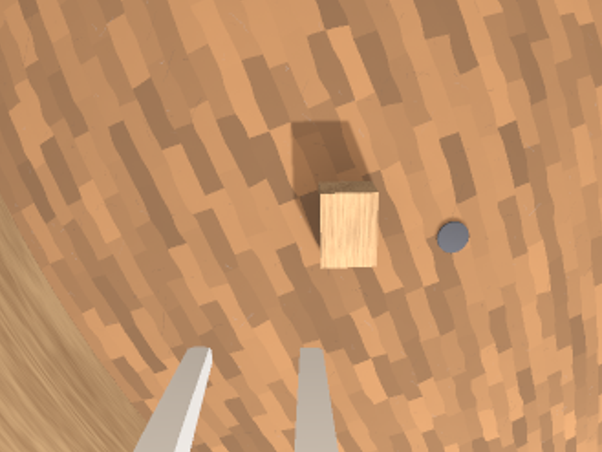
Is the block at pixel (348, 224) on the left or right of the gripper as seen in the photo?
Right
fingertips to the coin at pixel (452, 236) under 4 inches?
No
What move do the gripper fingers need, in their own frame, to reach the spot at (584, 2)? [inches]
Right 8.2 inches, up 4.7 inches and forward 8.2 inches
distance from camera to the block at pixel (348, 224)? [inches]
About 10.9 inches
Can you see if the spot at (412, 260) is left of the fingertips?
No
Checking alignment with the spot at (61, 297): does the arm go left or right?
Left
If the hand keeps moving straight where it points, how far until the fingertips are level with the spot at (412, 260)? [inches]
About 7.6 inches
